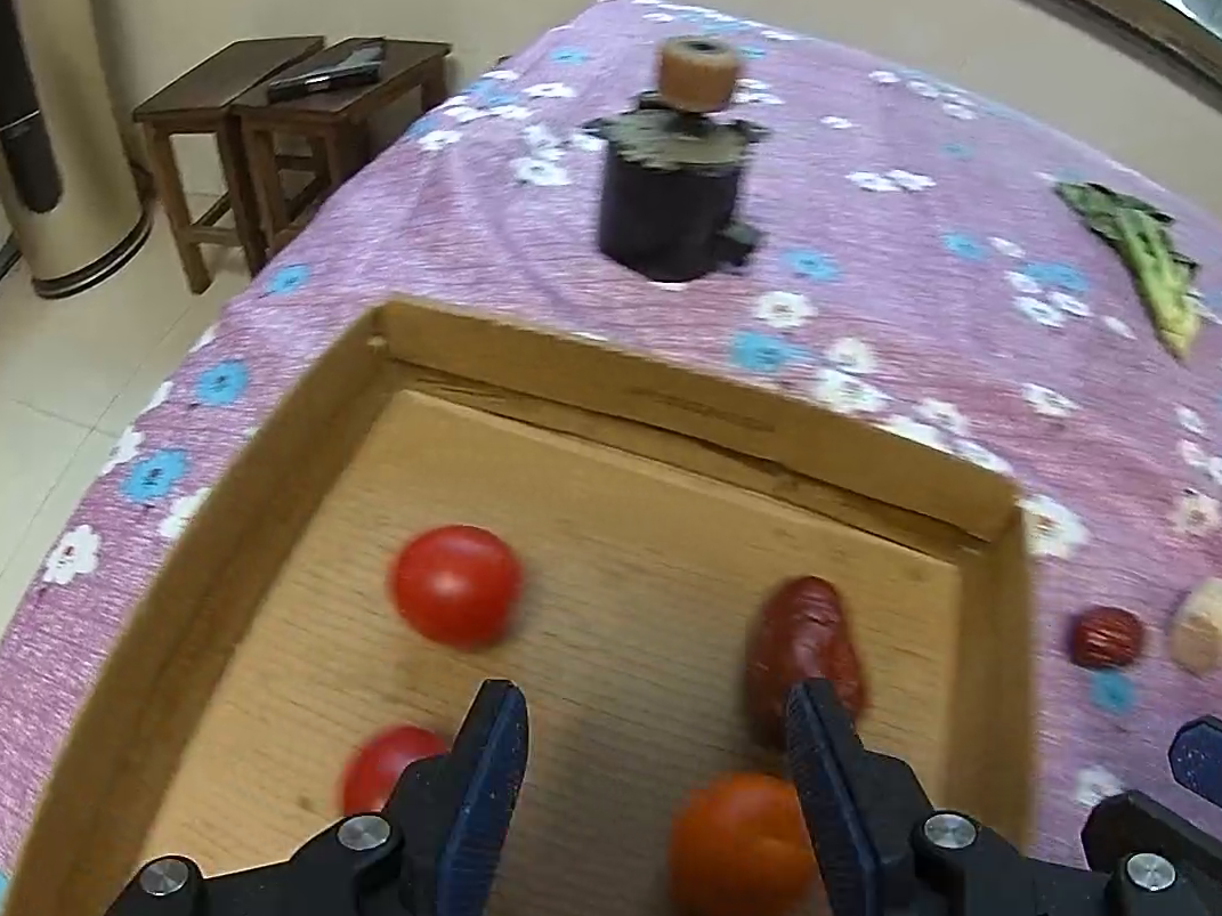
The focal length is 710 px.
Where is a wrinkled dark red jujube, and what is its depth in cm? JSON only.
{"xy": [800, 647], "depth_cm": 16.2}
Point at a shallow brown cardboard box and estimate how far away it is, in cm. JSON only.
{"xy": [692, 442], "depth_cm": 21.0}
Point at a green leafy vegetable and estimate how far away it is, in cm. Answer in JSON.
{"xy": [1142, 253], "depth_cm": 35.1}
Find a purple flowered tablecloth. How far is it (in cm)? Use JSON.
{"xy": [977, 111], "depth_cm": 47.0}
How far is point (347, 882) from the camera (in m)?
0.066
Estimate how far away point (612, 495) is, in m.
0.208
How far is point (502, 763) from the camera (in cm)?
10.1
